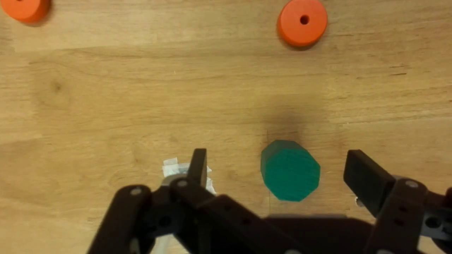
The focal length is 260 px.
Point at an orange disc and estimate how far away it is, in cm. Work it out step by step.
Position in the image: (303, 17)
Edges: (277, 23), (326, 23)
Size in pixels = 326 - 277 = 49 px
Physical size ≈ 3.7 cm
Depth = focal length · physical size / size in pixels = 260 · 3.7 / 49 = 19.6 cm
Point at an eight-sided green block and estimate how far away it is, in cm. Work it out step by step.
Position in the image: (289, 166)
Edges: (268, 187), (308, 152)
Size in pixels = √((308 - 268)² + (187 - 152)²) = 53 px
Physical size ≈ 3.6 cm
Depth = focal length · physical size / size in pixels = 260 · 3.6 / 53 = 17.7 cm
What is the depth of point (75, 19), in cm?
21.8
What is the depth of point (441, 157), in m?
0.217
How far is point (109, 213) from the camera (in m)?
0.095
